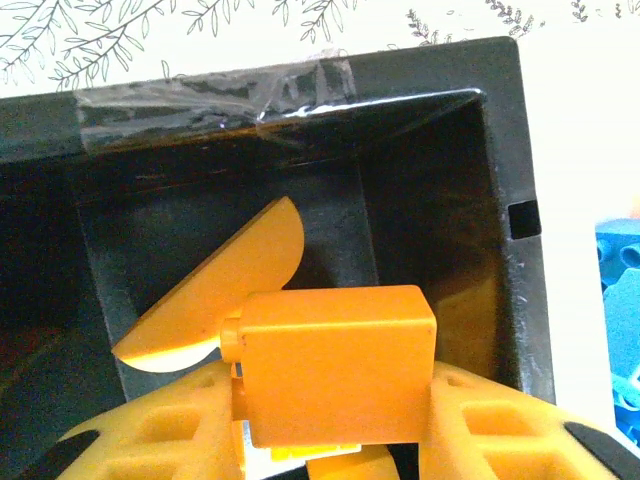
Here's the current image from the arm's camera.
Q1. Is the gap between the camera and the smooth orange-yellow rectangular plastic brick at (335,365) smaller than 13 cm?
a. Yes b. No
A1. a

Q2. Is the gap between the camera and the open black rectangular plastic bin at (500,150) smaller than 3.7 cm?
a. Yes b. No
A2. b

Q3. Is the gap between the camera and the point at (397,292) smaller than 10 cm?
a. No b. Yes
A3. b

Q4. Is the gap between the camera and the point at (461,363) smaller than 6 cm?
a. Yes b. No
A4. b

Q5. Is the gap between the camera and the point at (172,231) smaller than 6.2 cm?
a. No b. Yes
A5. a

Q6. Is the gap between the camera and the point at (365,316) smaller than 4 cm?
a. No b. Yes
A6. a

